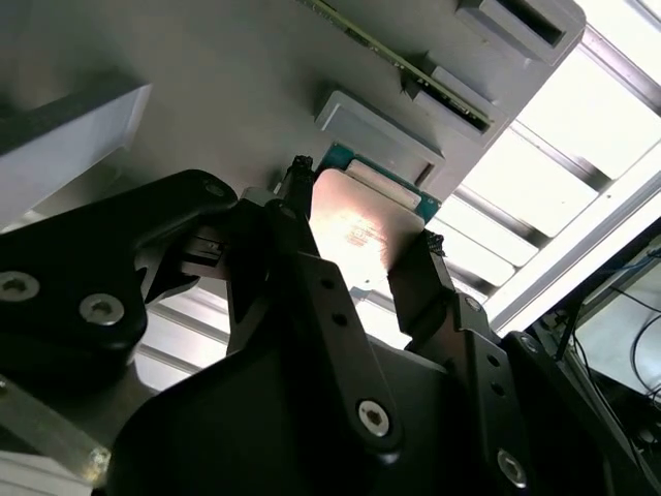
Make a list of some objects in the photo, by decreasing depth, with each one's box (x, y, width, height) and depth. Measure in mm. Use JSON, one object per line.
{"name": "gray plastic slot holder", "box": [315, 90, 130, 99], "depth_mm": 173}
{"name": "gray plastic slot holder", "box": [405, 56, 104, 92], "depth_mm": 157}
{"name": "green circuit board", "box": [297, 0, 195, 132], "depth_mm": 152}
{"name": "gray plastic slot holder", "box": [457, 0, 129, 66], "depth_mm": 142}
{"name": "green circuit board", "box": [317, 143, 124, 81], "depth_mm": 134}

